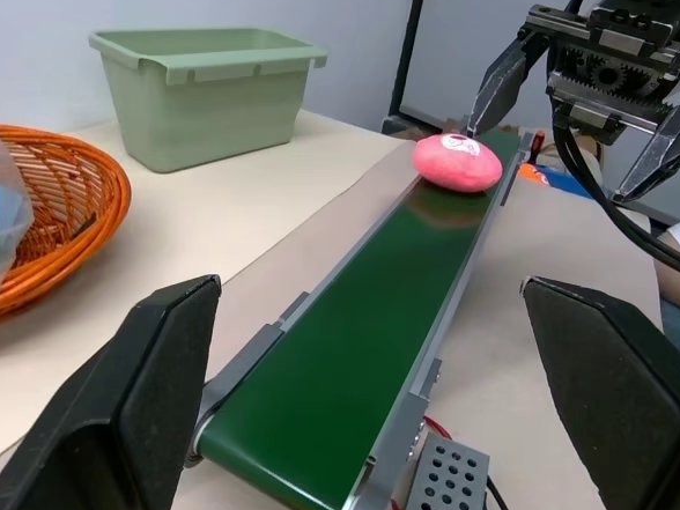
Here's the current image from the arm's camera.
> What's the z-distance of the pink toy at (458,162) from the camera?
A: 76.8cm
B: 46.3cm
B: 46.3cm
> What is the depth value of the surface at (307,226)?
A: 30.8cm
B: 79.3cm
C: 19.2cm
D: 49.4cm
D: 49.4cm
> Could you estimate how far the surface at (222,411) is from the camera?
A: 13.4cm
B: 22.4cm
B: 22.4cm
